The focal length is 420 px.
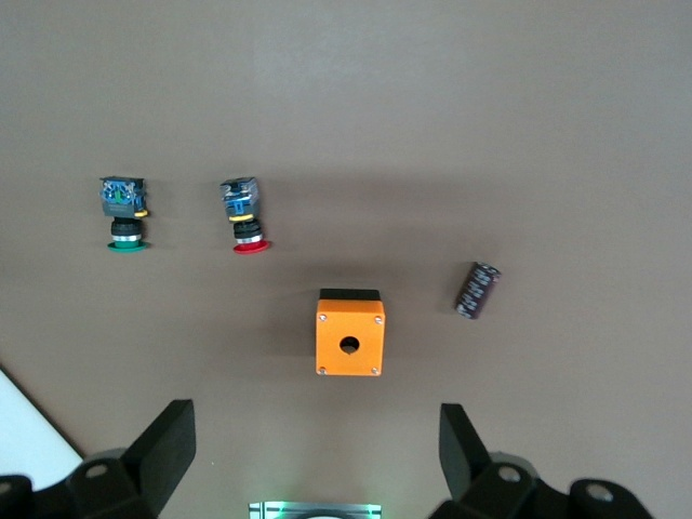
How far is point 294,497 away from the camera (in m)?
0.615

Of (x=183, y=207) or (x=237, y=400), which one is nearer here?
(x=183, y=207)

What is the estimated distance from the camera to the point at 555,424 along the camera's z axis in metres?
0.575

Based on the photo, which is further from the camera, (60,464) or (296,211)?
(60,464)

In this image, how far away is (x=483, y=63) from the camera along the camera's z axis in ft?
1.363

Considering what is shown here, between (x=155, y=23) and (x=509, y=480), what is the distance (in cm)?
46.8

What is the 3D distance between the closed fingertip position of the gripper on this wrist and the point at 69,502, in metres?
0.085

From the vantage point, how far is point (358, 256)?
1.591 ft

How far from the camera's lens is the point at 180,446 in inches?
5.43

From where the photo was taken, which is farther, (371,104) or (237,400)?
(237,400)

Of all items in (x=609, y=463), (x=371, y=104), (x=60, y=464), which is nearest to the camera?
(x=371, y=104)

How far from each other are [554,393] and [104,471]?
1.889 ft

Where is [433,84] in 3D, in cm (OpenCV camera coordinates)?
(8.5, -17.8, 42.2)

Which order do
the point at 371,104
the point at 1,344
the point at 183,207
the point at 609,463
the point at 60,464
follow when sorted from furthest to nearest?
the point at 609,463, the point at 60,464, the point at 1,344, the point at 183,207, the point at 371,104

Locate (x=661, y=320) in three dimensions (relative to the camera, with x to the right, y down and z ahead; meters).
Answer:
(0.392, 0.075, 0.520)

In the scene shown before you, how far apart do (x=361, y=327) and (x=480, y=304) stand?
0.141 metres

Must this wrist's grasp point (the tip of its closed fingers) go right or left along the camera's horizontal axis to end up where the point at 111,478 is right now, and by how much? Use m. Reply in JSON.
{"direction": "left", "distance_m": 0.050}

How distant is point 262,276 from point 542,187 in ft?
1.089

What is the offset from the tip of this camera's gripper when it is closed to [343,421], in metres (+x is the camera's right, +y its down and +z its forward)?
(0.003, 0.158, 0.403)

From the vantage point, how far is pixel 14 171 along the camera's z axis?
44.4cm

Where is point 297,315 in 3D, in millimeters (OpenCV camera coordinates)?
(-62, 66, 510)

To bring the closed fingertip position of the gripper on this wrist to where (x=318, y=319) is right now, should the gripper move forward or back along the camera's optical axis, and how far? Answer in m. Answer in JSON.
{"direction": "forward", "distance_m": 0.283}

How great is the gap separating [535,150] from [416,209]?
140 mm

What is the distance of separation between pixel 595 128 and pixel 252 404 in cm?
52.5

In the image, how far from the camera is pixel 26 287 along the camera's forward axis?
1.611ft

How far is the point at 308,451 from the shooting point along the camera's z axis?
0.585m

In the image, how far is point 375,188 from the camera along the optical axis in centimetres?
45.7
